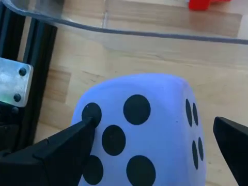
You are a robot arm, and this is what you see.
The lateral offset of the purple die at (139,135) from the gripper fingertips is 0.4 in left.
